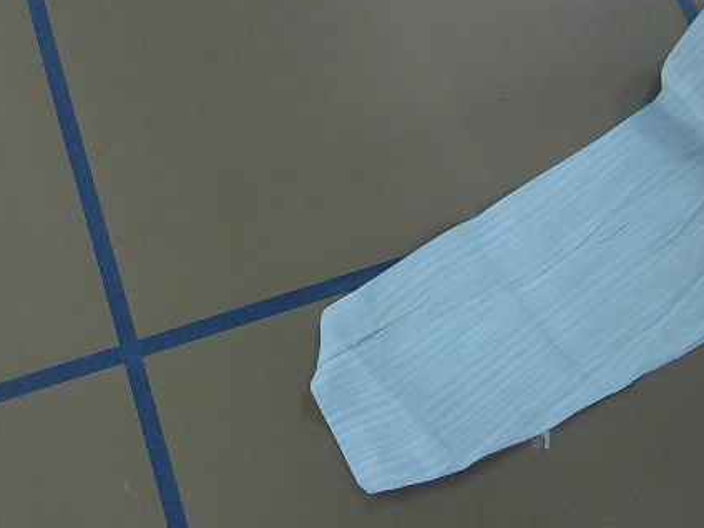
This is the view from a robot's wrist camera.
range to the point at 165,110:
45 centimeters
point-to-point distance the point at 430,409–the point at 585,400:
9 centimeters
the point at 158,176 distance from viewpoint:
44 centimeters
